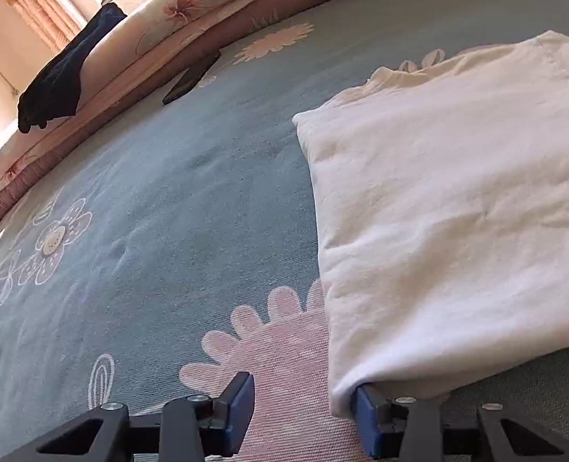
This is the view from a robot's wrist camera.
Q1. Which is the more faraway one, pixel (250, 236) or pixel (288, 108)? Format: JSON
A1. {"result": "pixel (288, 108)"}

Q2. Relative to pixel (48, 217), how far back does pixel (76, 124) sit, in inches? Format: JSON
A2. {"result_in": 10.6}

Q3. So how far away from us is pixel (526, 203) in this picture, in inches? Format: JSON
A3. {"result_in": 6.2}

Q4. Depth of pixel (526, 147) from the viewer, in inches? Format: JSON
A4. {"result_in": 7.1}

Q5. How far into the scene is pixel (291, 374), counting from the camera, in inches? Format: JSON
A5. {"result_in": 7.2}

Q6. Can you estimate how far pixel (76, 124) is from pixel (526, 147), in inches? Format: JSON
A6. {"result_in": 39.1}

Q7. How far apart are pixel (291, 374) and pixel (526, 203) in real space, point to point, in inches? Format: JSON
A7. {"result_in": 5.5}

